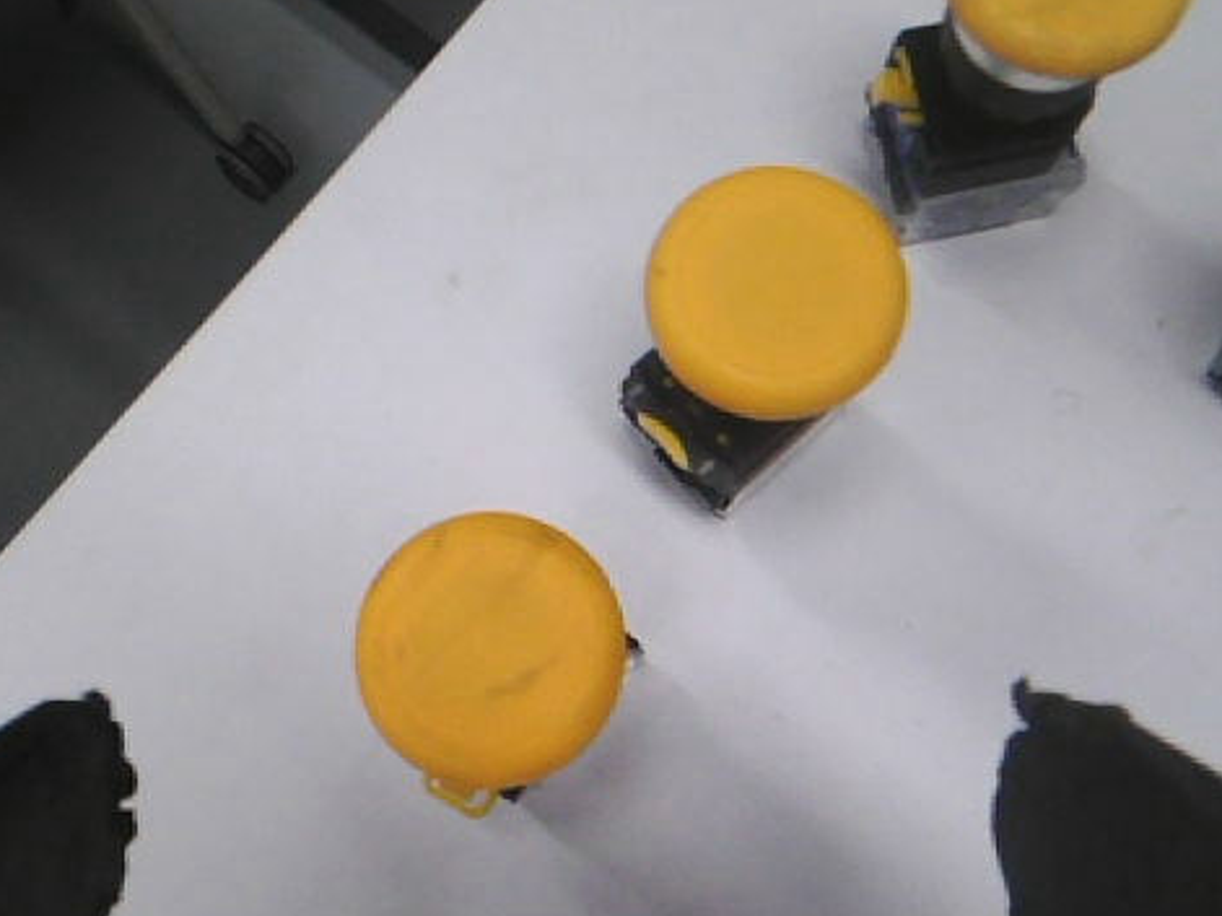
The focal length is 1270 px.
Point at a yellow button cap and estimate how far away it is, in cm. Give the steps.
Position in the image: (491, 639)
Edges: (431, 531), (551, 772)
Size in pixels = √((551 − 431)² + (772 − 531)²) = 269 px
Actual size ≈ 3.7 cm
Distance = focal length × actual size ÷ size in pixels = 1270 × 3.7 ÷ 269 = 17.5 cm
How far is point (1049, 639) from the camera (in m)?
0.245
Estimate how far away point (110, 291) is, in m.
1.056
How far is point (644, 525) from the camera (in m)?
0.253
